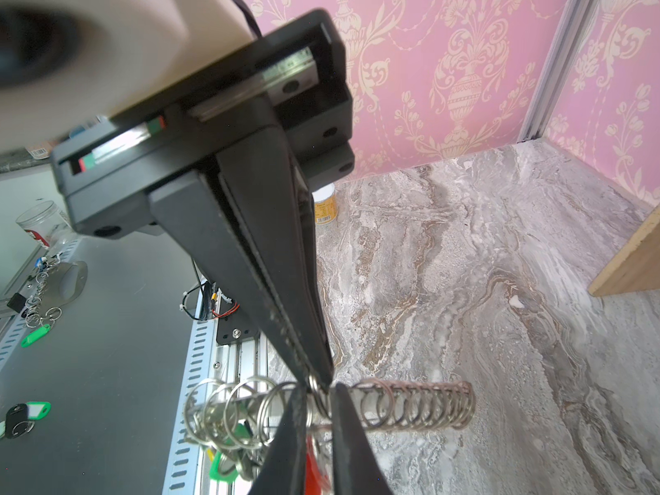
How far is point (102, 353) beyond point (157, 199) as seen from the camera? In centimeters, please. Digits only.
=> 37.3
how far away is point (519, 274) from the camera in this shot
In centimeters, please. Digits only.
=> 46.9
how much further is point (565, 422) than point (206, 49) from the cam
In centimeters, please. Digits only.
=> 26.0
